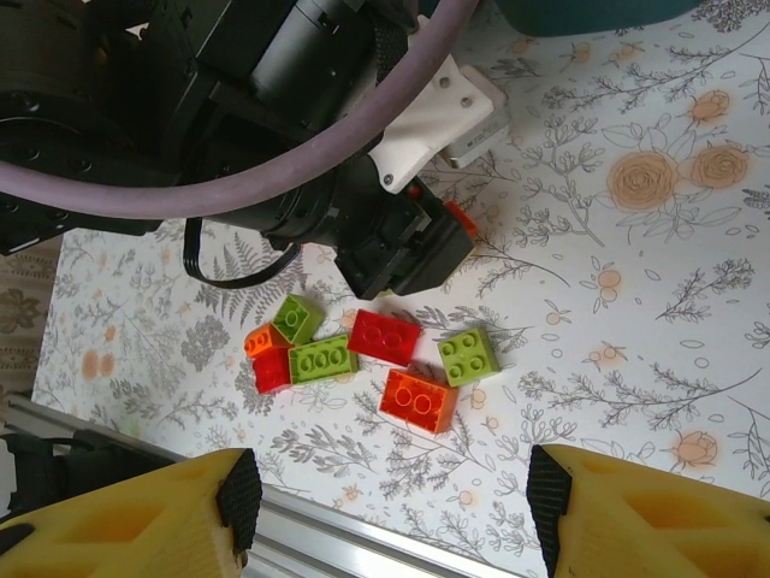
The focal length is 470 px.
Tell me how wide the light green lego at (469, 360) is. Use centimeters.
3.5
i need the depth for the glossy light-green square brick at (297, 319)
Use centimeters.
39.6
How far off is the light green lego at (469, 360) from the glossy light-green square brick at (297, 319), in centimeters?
15.7
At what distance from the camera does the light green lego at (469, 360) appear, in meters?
0.312
